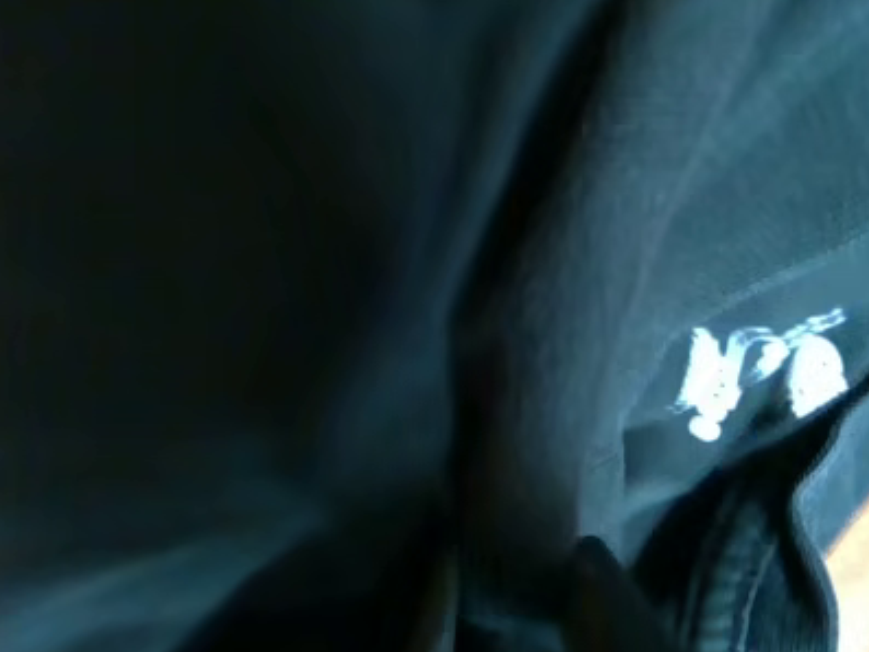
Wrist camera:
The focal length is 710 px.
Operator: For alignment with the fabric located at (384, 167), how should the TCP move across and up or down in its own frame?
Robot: 1.9 cm to the left, 4.4 cm up.
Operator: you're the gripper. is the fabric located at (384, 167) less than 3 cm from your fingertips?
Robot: No.
